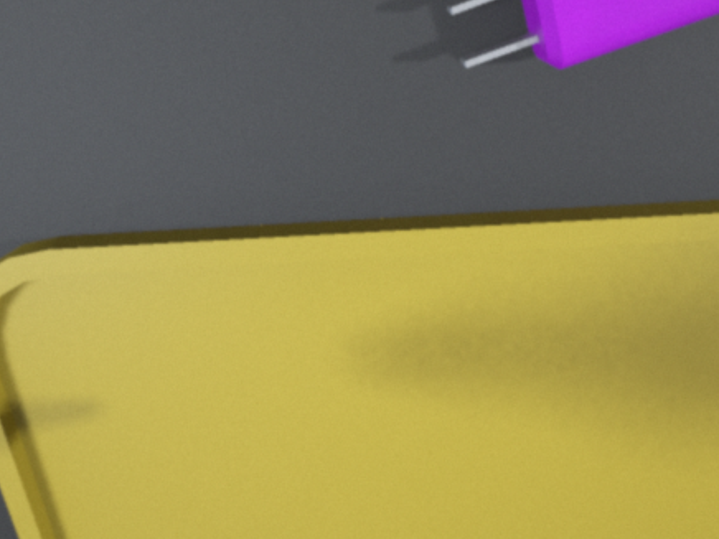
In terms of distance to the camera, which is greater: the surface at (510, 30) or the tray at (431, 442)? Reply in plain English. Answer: The tray at (431, 442) sits farther back.
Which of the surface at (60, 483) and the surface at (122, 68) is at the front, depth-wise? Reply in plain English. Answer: The surface at (122, 68) is the nearer one.
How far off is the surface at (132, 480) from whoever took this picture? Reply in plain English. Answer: 23.4 centimeters.
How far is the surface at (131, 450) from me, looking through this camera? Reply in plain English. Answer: About 22.9 centimeters from the camera.
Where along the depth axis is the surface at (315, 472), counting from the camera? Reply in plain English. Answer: Roughly 23.4 centimeters.
